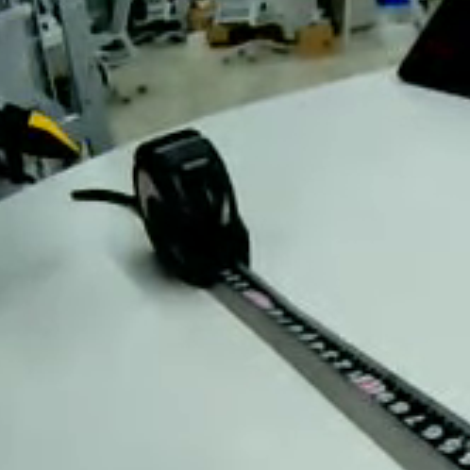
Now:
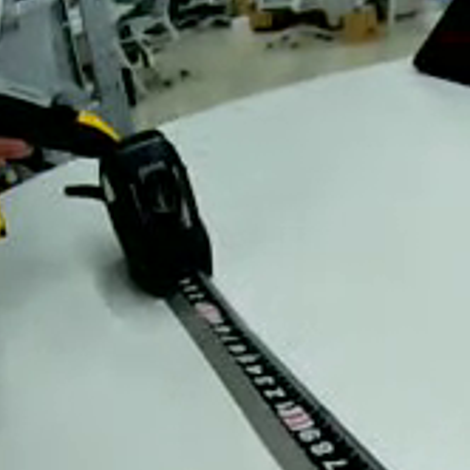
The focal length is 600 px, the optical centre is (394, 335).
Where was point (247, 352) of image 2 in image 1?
[306, 331]
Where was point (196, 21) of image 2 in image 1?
[152, 37]
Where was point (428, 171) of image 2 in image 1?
[436, 171]
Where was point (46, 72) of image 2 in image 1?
[23, 84]
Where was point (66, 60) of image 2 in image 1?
[39, 74]
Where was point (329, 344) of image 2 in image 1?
[381, 321]
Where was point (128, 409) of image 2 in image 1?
[194, 388]
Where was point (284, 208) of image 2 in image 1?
[306, 206]
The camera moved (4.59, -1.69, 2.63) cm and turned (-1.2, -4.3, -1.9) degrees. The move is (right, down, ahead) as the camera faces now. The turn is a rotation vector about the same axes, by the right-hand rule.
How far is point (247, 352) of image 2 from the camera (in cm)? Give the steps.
Same point in image 1: (306, 331)
Lens distortion: small
Without the rotation = (306, 331) rotated by (1.2, 4.3, 1.9) degrees = (352, 316)
Shift in x = 352 − 247 = 105 px
Pixels from centre = 352 − 394 = -42 px
Depth = (focal length × move right − pixels from centre × move ahead) / shift = (600 × 4.59 − (-42) × 2.63) / 105 = (2754 − (-110.46)) / 105 = 2864.46 / 105 = 27.3 cm
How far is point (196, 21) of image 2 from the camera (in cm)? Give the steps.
Same point in image 1: (152, 37)
Lens distortion: too large to triangulate
Depth by eye ≈ 482.2 cm
